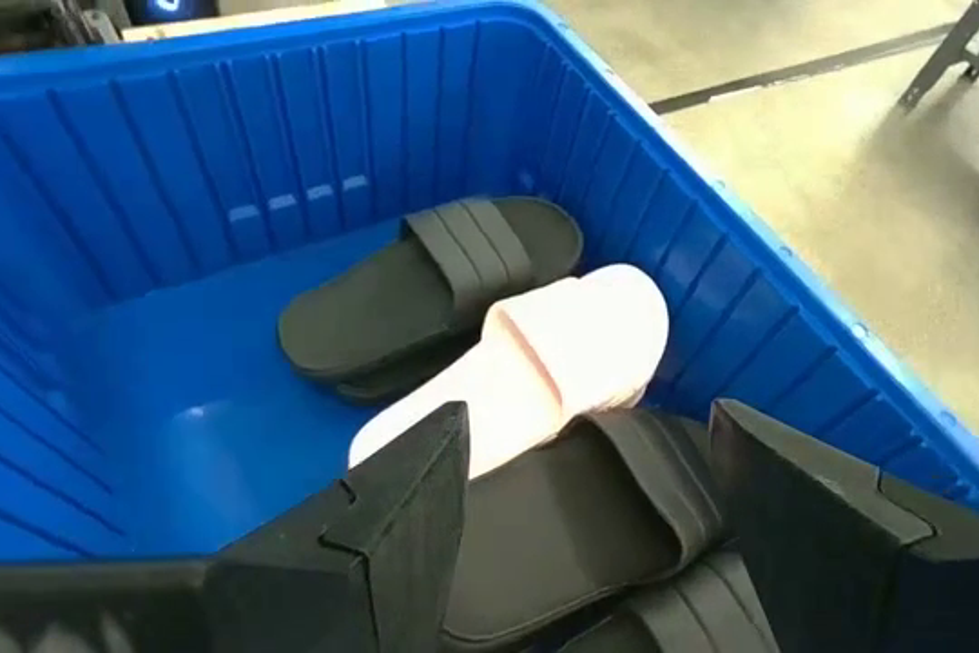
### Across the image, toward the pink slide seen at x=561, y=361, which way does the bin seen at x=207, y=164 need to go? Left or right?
right

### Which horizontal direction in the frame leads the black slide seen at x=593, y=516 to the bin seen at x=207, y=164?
left

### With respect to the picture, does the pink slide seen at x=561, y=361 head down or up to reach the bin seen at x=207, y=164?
up

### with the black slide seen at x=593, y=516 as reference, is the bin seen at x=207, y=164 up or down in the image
up

